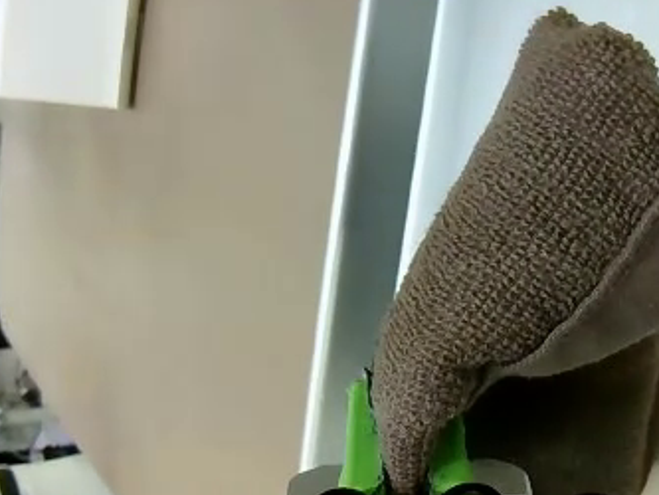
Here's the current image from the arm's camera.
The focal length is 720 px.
How far back from the lens is the brown cloth @ (557, 234) in centimeters?
=> 10.6
Can you see whether the spot at pixel (378, 432) or the metal tray @ (380, 80) is farther from the camera?
=> metal tray @ (380, 80)
What is the Euclidean distance between the metal tray @ (380, 80) and the brown cloth @ (557, 234) in centimeters?
=> 16.7
Give me the range from the camera to the spot at pixel (376, 236). (Unit: centimeters)
=> 27.3
Please tell me the depth of the spot at pixel (535, 191) as seen from the camera. (Unit: centimeters)
=> 10.8
Which one is more in the foreground, the spot at pixel (600, 64) or the spot at pixel (248, 195)?
=> spot at pixel (600, 64)
If I'm looking through this camera, how far away is the spot at pixel (466, 248) in centimeters?
=> 11.4
